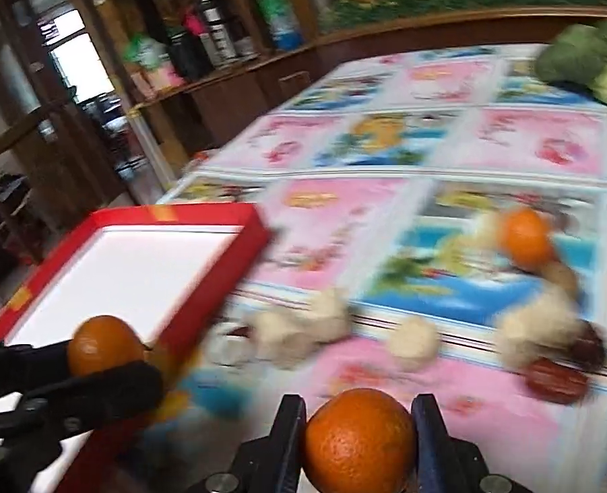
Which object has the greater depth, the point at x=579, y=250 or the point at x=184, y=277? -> The point at x=184, y=277.
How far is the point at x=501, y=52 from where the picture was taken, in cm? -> 47.4 cm.
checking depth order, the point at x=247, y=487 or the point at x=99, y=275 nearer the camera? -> The point at x=247, y=487.
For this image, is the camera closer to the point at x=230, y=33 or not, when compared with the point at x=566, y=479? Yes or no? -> No.
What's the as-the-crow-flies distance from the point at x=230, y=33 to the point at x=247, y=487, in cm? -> 198.5 cm.
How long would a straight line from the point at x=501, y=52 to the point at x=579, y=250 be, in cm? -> 40.6 cm.
